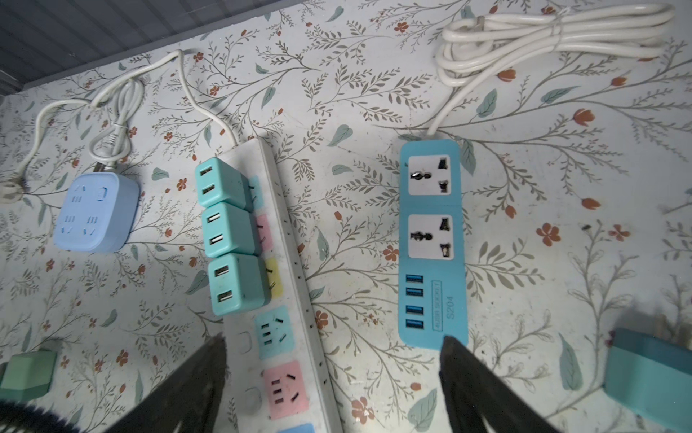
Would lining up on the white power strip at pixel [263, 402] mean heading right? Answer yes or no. no
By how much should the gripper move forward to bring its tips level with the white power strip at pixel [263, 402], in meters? 0.051 m
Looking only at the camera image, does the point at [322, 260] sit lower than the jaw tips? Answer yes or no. no
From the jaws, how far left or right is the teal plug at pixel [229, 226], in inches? left: 3.2 in
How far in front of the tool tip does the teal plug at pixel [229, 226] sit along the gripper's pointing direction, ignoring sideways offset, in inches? 4.3 in
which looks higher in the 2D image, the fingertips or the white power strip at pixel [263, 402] the fingertips
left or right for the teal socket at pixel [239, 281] left
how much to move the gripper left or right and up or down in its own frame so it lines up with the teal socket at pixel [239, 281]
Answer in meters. left: 0.068 m and down: 0.038 m
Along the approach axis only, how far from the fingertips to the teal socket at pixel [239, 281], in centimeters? 7.9 cm
